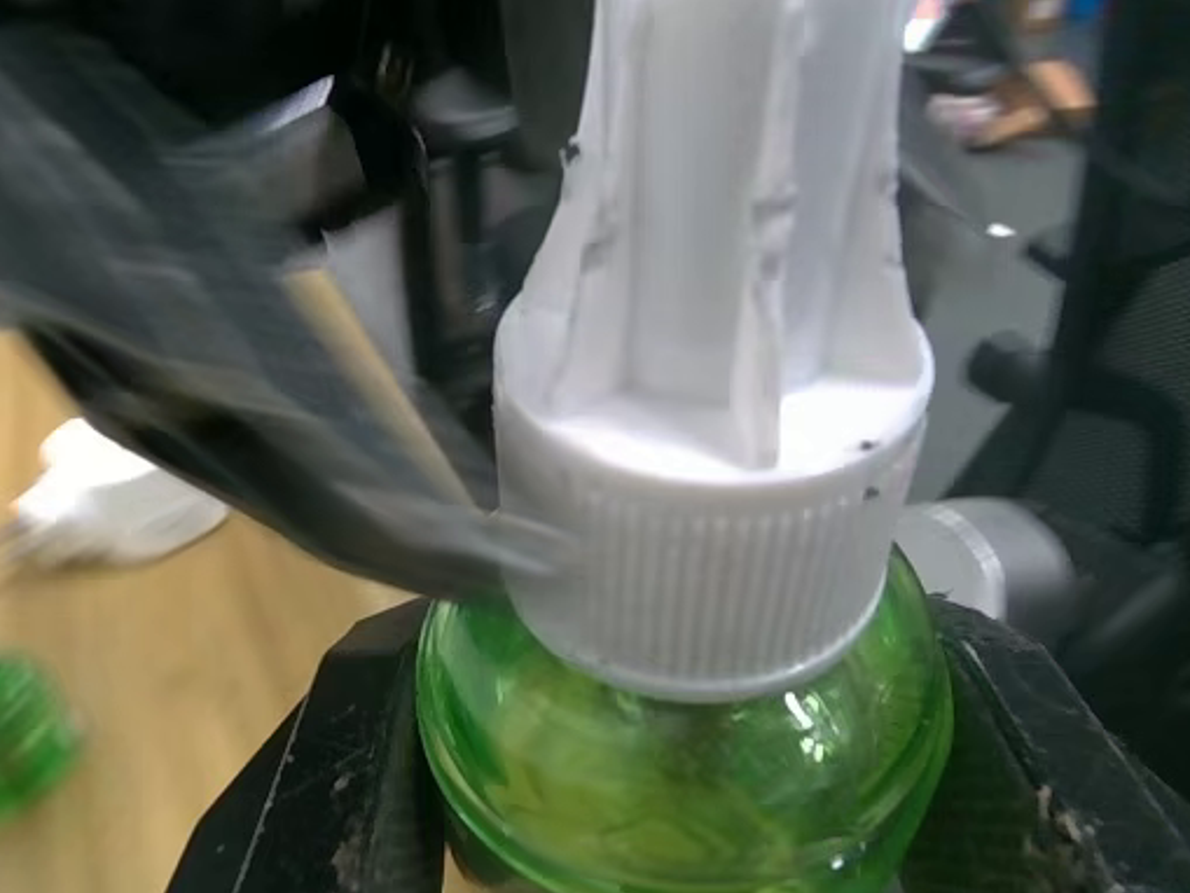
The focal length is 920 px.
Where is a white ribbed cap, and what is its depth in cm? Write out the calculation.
Pixel: (716, 365)
Opposite edges: (499, 341), (924, 341)
Size in pixels = 924 - 499 = 425 px
Actual size: about 2.7 cm
Distance from the camera = focal length * actual size / size in pixels = 920 * 2.7 / 425 = 5.8 cm
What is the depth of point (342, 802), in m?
0.061
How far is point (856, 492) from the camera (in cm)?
5.4
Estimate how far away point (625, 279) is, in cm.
5.3
